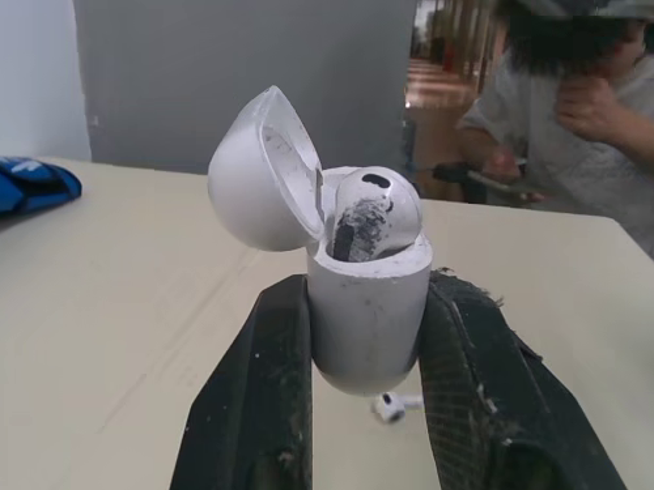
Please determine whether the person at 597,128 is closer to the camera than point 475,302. No
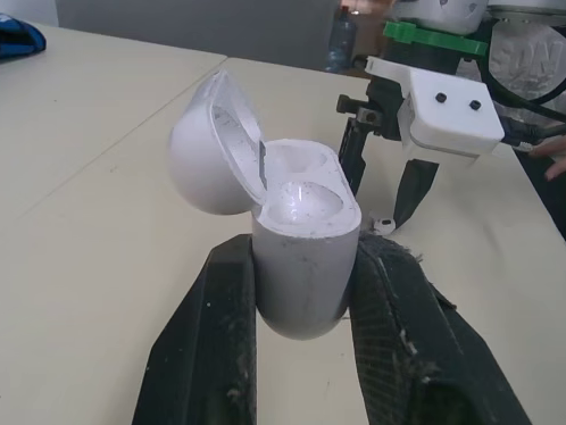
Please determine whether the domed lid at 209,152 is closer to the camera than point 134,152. Yes
